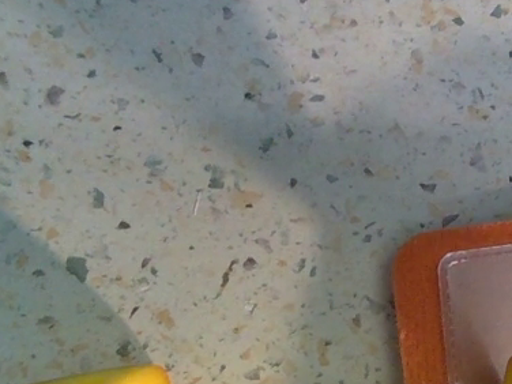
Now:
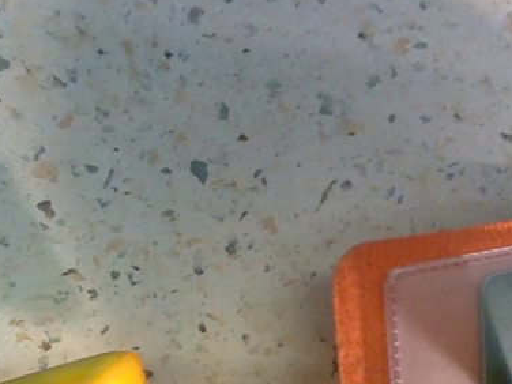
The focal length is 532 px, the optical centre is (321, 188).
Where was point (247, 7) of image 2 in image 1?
[113, 80]
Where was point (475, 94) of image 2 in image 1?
[386, 144]
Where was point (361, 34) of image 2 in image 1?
[248, 94]
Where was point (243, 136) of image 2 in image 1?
[124, 224]
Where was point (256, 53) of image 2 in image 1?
[130, 130]
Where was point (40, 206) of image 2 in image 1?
out of view
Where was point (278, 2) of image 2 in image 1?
[149, 70]
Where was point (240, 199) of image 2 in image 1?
[128, 294]
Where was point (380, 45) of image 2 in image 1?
[271, 104]
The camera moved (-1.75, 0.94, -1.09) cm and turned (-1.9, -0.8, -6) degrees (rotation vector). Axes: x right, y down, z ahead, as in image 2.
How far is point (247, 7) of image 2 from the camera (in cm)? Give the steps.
Match in image 1: (113, 80)
Lens distortion: small
With the camera's turn undone = (113, 80) rotated by (1.9, 0.8, 6) degrees = (133, 41)
Disparity in x = 133 - 247 = -114 px
Pixels from centre = 133 - 321 = -188 px
Depth = (focal length × move right - pixels from centre × move ahead) / disparity = (532 × (-1.75) - (-188) × (-1.09)) / (-114) = (-931 - 204.92) / (-114) = -1135.92 / (-114) = 10.0 cm
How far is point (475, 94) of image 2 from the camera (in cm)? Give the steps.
Match in image 1: (386, 144)
Lens distortion: small
With the camera's turn undone = (386, 144) rotated by (1.9, 0.8, 6) degrees = (399, 134)
Disparity in x = 399 - 475 = -76 px
Pixels from centre = 399 - 321 = 78 px
Depth = (focal length × move right - pixels from centre × move ahead) / disparity = (532 × (-1.75) - 78 × (-1.09)) / (-76) = (-931 - (-85.02)) / (-76) = -845.98 / (-76) = 11.1 cm
